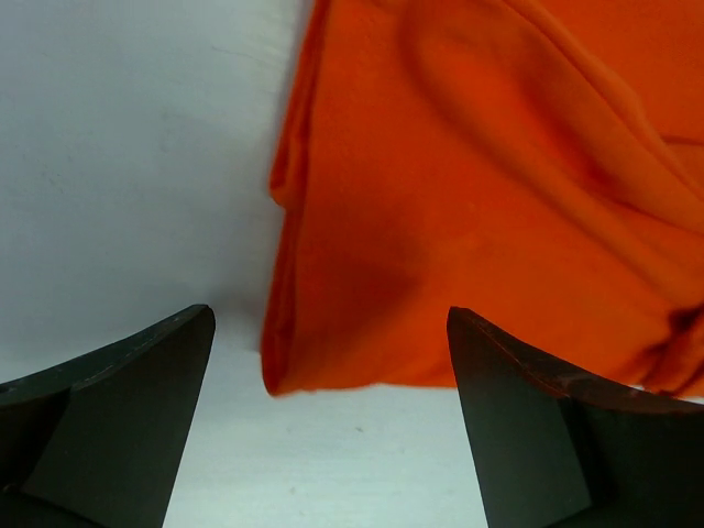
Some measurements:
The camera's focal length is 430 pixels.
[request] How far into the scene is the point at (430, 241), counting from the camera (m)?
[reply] 0.151m.
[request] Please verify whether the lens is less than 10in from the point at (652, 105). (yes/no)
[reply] Yes.
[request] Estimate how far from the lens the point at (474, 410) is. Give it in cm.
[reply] 12.0cm.
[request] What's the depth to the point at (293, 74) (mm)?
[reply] 131mm.
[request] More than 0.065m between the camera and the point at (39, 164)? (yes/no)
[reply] Yes.
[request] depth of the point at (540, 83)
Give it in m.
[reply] 0.144m.
